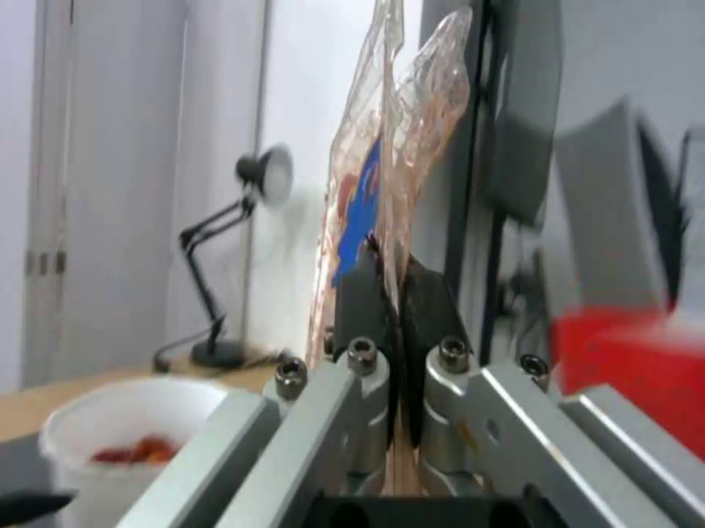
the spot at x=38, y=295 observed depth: 0.99 meters
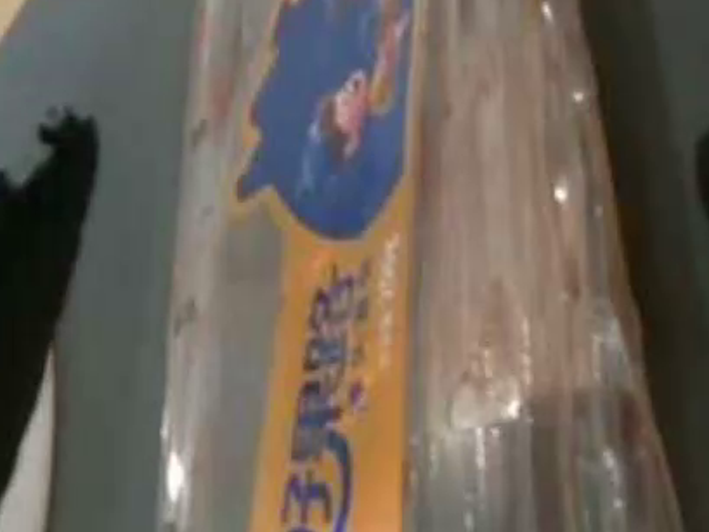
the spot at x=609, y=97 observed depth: 0.16 meters
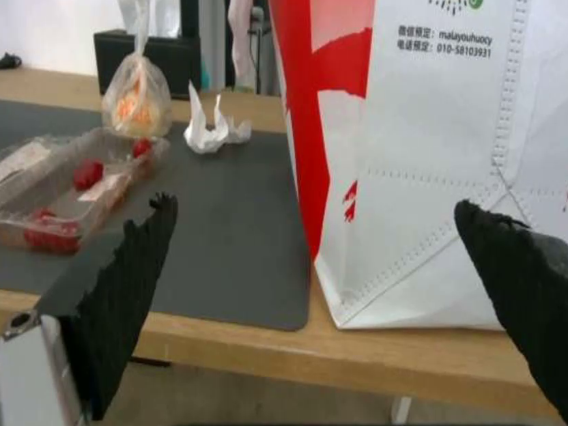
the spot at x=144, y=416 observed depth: 1.05 meters
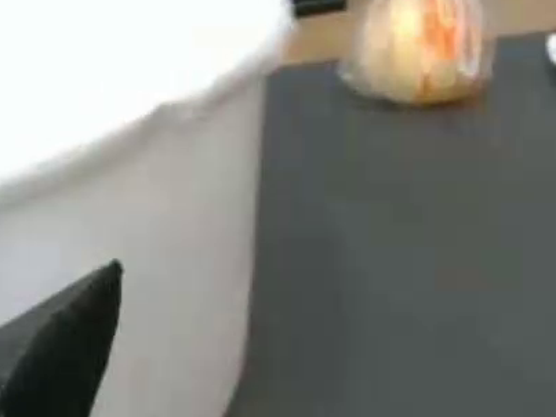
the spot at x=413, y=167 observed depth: 0.35 meters
